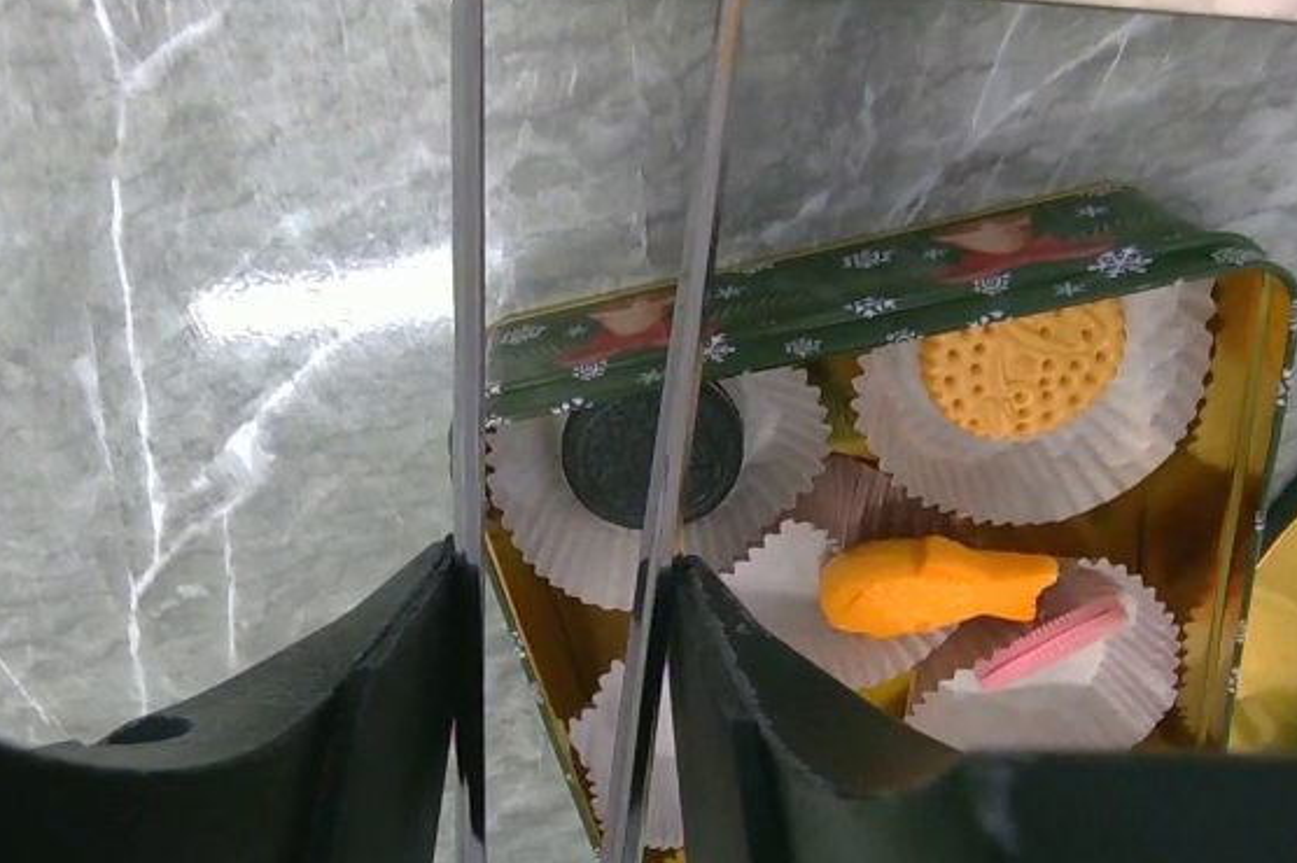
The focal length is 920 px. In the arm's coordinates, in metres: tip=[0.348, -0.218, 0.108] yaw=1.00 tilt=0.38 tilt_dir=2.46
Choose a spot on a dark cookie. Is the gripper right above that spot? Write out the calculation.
Dark cookie: at (605, 441)
Where the gripper would land: (570, 349)
Error right in the picture ~ 0.008 m
Error up in the picture ~ -0.018 m
Picture right, in the arm's axes = (cos(yaw), sin(yaw)) = (cos(1.00), sin(1.00)) = (0.540, 0.841)
Picture up, in the arm's axes = (-sin(yaw), cos(yaw)) = (-0.841, 0.540)
Move = error right * picture right + error up * picture up = 0.008 * (0.540, 0.841) + (-0.018) * (-0.841, 0.540) = (0.019, -0.003) m
Target = tip + move = (0.348, -0.218) + (0.019, -0.003) = (0.367, -0.221) m
Distance to move = sqrt(0.019**2 + (-0.003)**2) = 0.019 m
Lined up (within 0.02 m)? 0.019 < 0.02, so yes
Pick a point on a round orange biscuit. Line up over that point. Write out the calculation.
Round orange biscuit: at (1011, 379)
Where the gripper would land: (570, 349)
Error right in the picture ~ 0.106 m
Error up in the picture ~ 0.000 m
Picture right, in the arm's axes = (cos(yaw), sin(yaw)) = (cos(1.00), sin(1.00)) = (0.540, 0.841)
Picture up, in the arm's axes = (-sin(yaw), cos(yaw)) = (-0.841, 0.540)
Move = error right * picture right + error up * picture up = 0.106 * (0.540, 0.841) + 0.000 * (-0.841, 0.540) = (0.057, 0.089) m
Target = tip + move = (0.348, -0.218) + (0.057, 0.089) = (0.405, -0.129) m
Distance to move = sqrt(0.057**2 + 0.089**2) = 0.106 m
Lined up before the move (within 0.02 m)? 0.106 >= 0.02, so no
